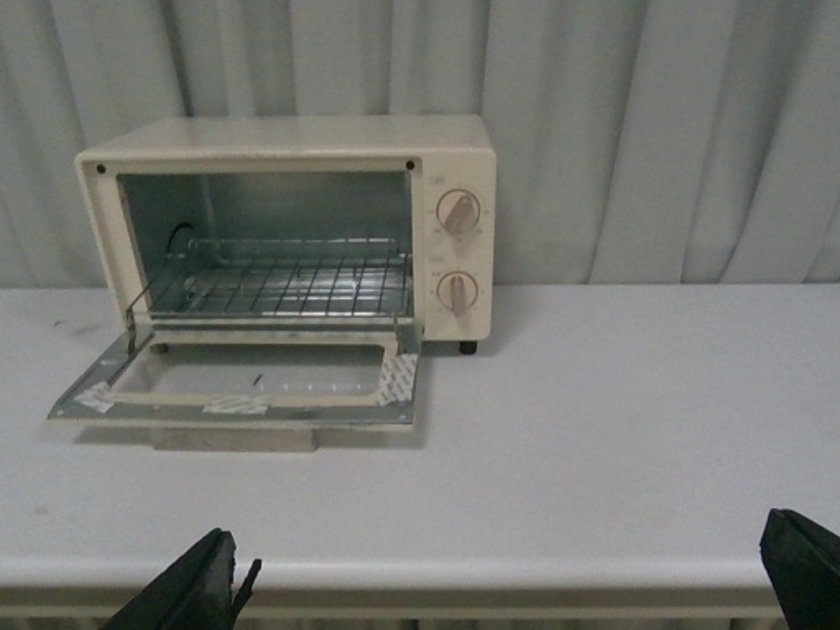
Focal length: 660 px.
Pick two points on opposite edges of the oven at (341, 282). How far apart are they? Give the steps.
Actual size ≈ 35.9 cm
Opposite edges: (107, 282), (490, 282)
Size in pixels = 490 - 107 = 383 px
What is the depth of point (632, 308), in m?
0.78
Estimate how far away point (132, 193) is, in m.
0.61
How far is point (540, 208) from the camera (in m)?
0.74
